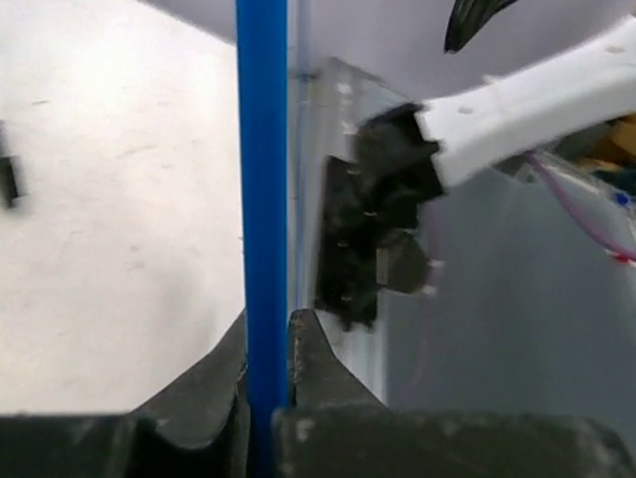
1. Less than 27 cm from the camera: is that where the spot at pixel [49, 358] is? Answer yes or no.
no
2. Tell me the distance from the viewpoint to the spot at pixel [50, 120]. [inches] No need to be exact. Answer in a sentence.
The distance between the lens and the spot at pixel [50, 120] is 20 in.
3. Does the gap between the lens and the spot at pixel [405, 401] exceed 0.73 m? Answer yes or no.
no
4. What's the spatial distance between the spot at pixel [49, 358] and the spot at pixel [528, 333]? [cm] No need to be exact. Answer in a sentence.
Measured point to point, the spot at pixel [49, 358] and the spot at pixel [528, 333] are 50 cm apart.
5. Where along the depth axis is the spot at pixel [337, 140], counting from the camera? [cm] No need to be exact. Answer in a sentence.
The spot at pixel [337, 140] lies at roughly 69 cm from the camera.
